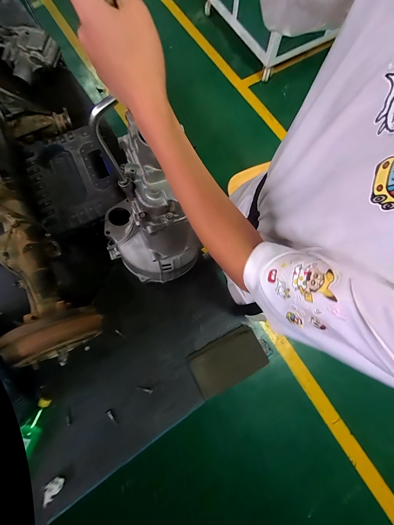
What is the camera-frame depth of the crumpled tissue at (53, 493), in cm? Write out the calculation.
Opposite edges: (65, 478), (42, 505)
Physical size parallel to the image plane ≈ 9.3 cm
Size in pixels = √((65 − 42)² + (505 − 478)²) = 35 px
Focal length ≈ 230 px
Distance from the camera = focal length × physical size ÷ size in pixels = 230 × 9.3 ÷ 35 = 61.1 cm
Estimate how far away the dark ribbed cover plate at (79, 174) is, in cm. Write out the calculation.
Opposite edges: (57, 137), (88, 224)
Physical size parallel to the image plane ≈ 31.1 cm
Size in pixels = √((88 − 57)² + (224 − 137)²) = 92 px
Distance from the camera = focal length × physical size ÷ size in pixels = 230 × 31.1 ÷ 92 = 77.8 cm
